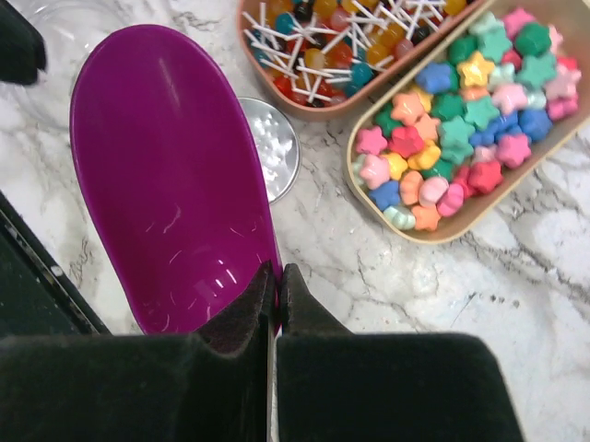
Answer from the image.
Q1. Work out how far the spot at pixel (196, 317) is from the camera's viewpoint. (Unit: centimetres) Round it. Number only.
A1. 15

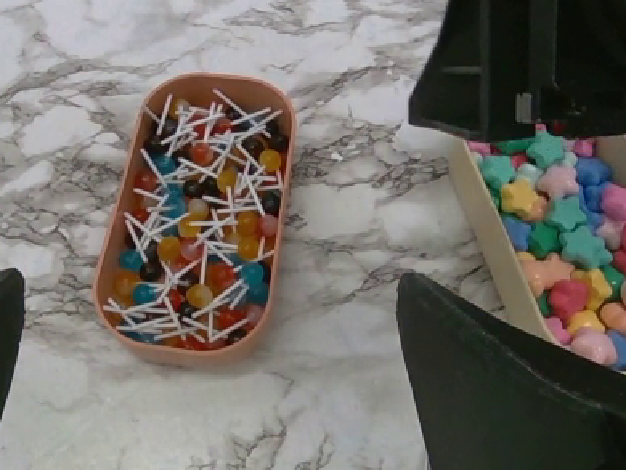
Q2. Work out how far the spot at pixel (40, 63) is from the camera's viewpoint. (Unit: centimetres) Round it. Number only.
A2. 46

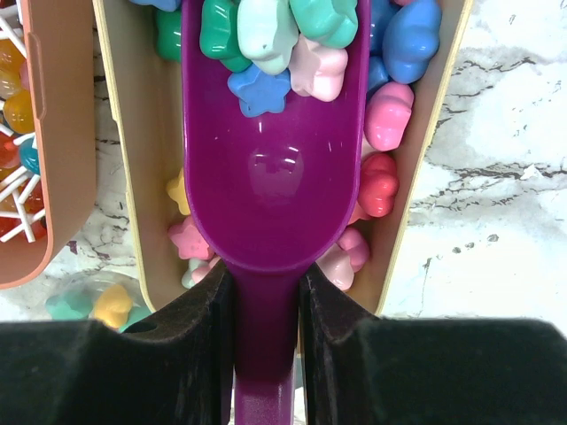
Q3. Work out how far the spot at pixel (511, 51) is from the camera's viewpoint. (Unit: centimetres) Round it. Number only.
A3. 14

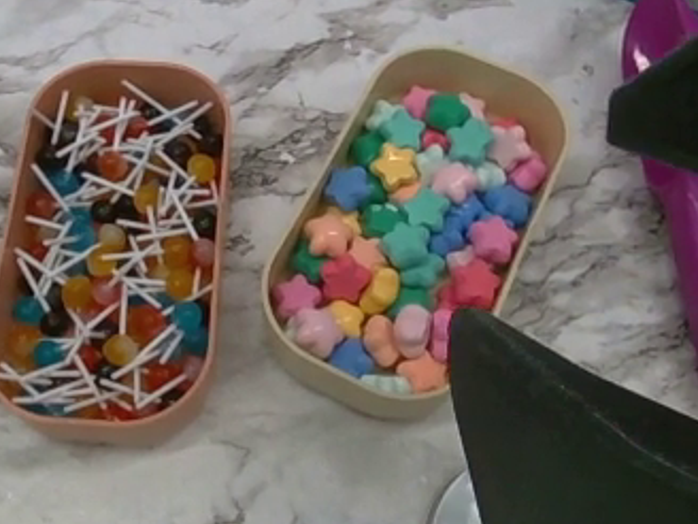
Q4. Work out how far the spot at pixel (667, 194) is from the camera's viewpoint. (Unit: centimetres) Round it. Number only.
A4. 44

